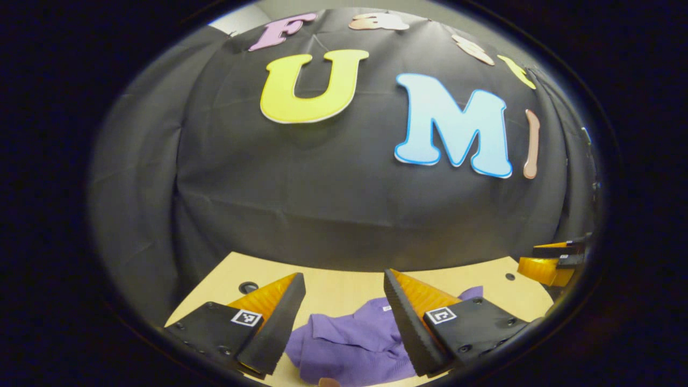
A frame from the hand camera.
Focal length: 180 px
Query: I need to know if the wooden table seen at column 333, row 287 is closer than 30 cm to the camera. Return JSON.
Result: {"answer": false}
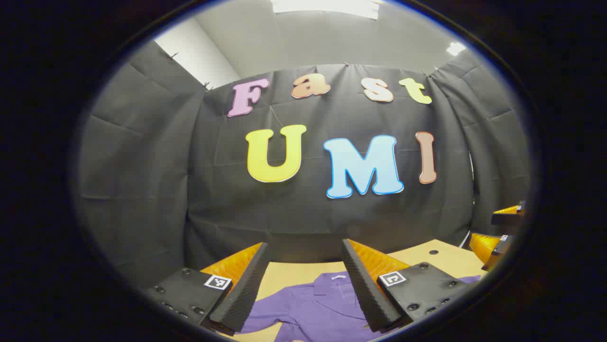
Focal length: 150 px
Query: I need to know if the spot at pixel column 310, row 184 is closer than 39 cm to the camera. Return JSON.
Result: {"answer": false}
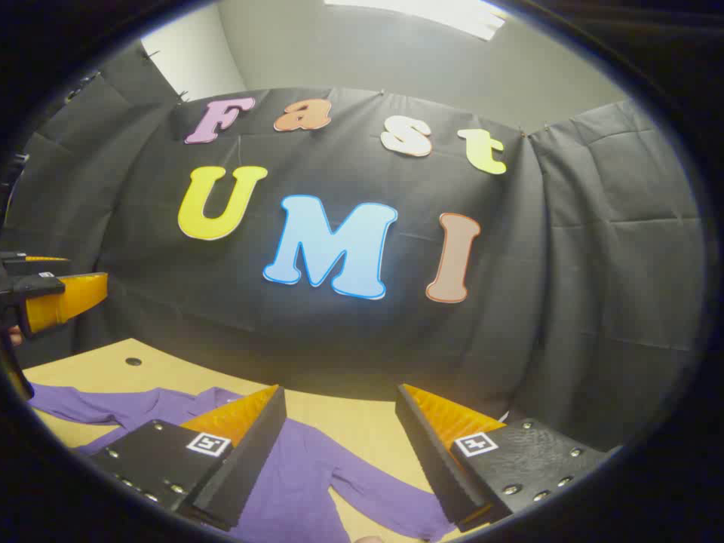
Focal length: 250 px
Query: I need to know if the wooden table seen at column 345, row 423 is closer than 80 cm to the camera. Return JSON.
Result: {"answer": true}
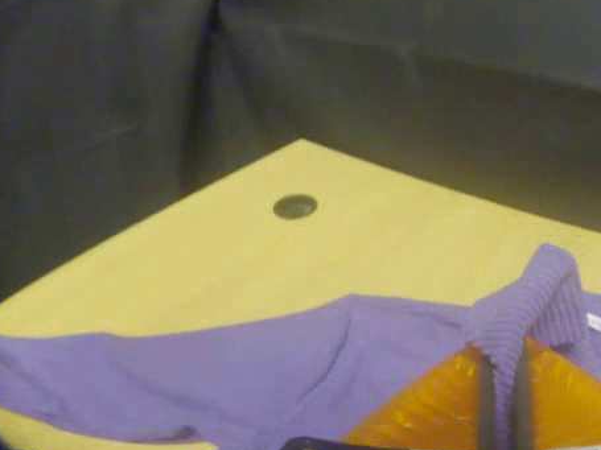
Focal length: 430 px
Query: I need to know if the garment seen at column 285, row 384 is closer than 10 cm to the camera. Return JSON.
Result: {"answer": false}
